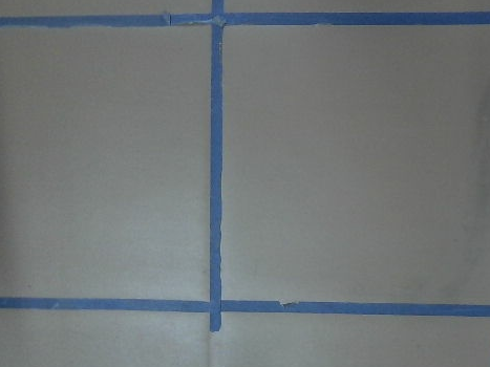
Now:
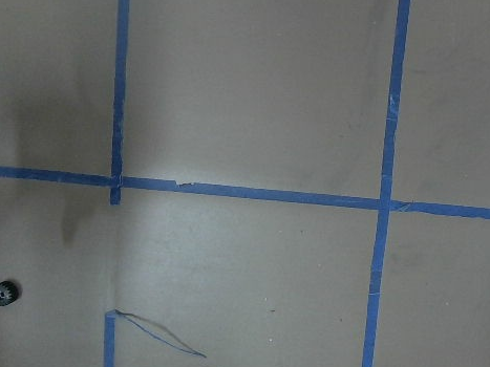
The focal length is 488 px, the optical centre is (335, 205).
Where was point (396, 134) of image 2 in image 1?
out of view
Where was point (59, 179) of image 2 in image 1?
[155, 308]
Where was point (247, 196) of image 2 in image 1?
[356, 312]
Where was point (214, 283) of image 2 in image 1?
out of view
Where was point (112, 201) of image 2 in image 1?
[213, 328]
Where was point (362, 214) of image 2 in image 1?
[484, 322]
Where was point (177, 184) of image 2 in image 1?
[281, 304]
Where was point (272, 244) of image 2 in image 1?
[387, 362]
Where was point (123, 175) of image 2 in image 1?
[222, 299]
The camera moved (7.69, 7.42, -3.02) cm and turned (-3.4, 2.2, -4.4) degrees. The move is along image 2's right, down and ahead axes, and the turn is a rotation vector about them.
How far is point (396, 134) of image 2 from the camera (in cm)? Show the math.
Same point in image 1: out of view, so can't triangulate
Depth by eye: about 43.8 cm
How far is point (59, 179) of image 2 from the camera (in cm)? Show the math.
Same point in image 1: (155, 308)
Lens distortion: small
With the camera's turn undone = (155, 308) rotated by (3.4, -2.2, 4.4) degrees = (129, 265)
Disparity in y = 265 - 179 = 86 px
Pixels from centre = 265 - 205 = 60 px
Depth = (focal length * move down - pixels from centre * move ahead) / disparity = (488 * 7.42 - 60 * (-3.02)) / 86 = (3620.96 - (-181.2)) / 86 = 3802.16 / 86 = 44.2 cm
